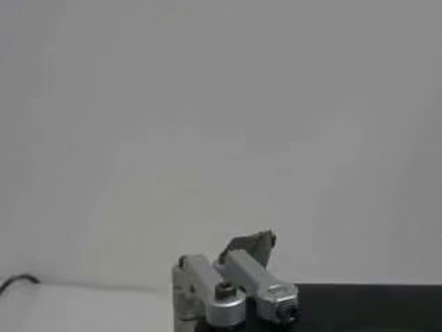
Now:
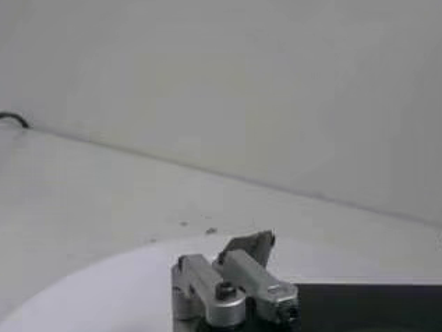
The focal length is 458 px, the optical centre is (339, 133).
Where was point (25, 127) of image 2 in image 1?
[37, 283]
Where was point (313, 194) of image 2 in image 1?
hidden
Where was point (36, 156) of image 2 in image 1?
[51, 320]
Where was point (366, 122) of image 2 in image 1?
[368, 224]
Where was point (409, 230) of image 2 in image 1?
hidden
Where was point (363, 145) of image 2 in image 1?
[370, 247]
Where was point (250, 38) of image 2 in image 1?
[240, 163]
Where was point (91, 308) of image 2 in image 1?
out of view
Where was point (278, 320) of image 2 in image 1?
on the gripper
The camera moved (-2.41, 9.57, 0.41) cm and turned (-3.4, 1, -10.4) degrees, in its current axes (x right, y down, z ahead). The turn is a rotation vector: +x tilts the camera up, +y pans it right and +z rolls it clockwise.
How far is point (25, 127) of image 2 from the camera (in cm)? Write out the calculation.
Match in image 1: (37, 283)
Lens distortion: too large to triangulate
Depth by eye ≈ 61.5 cm
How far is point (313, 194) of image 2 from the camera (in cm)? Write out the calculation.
Match in image 1: hidden, so can't triangulate
Depth by eye ≈ 59.0 cm
